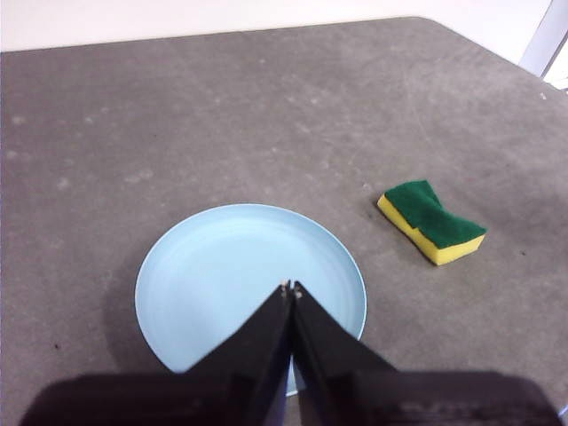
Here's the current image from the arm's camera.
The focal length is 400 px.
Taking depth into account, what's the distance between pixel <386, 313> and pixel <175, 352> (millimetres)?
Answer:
199 mm
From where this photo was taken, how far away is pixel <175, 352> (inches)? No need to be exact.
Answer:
13 in
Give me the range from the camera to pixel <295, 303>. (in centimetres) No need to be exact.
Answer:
11 cm
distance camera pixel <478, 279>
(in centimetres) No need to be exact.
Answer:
44 cm
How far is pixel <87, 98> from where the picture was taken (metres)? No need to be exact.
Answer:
0.58 m
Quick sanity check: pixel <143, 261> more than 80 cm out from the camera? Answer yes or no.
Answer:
no
